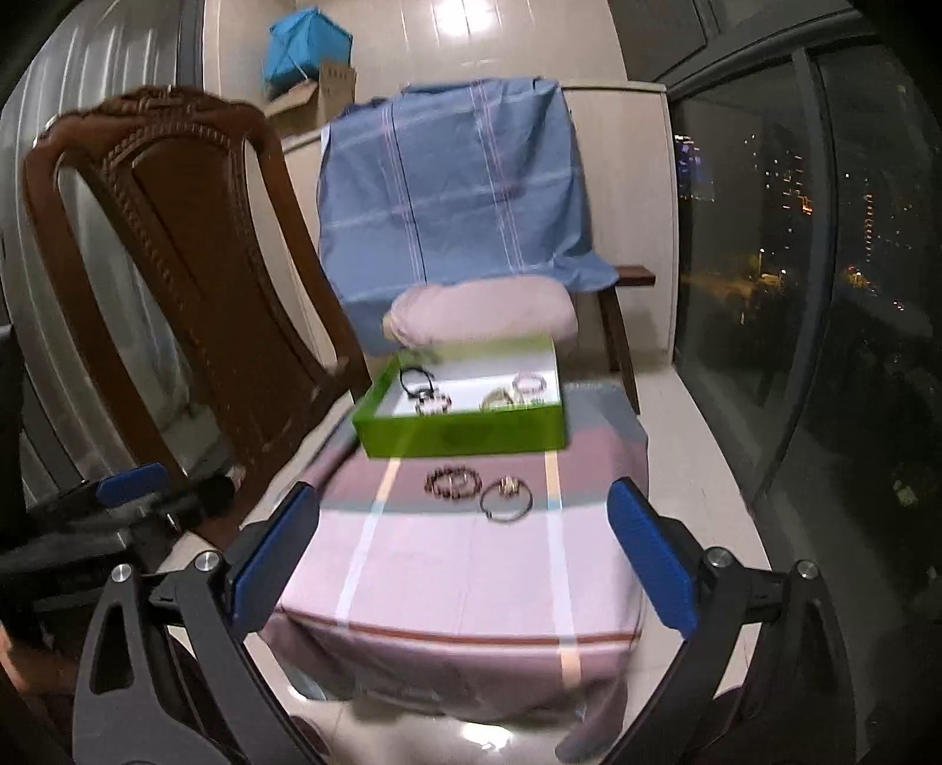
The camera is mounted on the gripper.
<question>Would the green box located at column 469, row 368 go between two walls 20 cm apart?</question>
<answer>No</answer>
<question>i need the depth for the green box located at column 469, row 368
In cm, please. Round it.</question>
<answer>63</answer>
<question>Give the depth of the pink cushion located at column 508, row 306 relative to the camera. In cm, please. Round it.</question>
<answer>72</answer>
